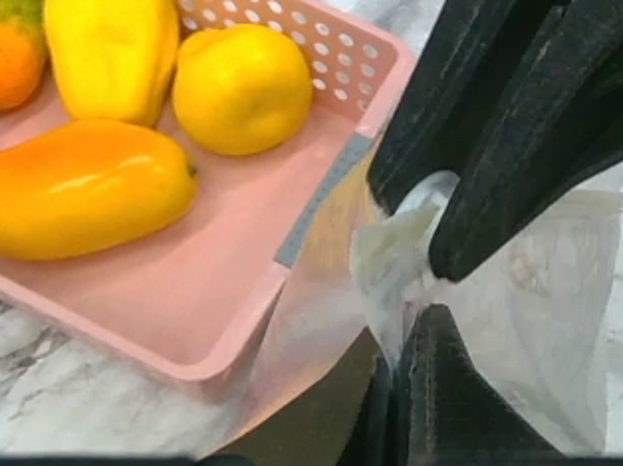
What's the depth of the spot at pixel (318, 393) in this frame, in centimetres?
10.0 centimetres
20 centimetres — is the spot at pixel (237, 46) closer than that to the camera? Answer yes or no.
No
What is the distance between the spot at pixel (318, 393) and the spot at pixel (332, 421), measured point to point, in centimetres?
1.0 centimetres
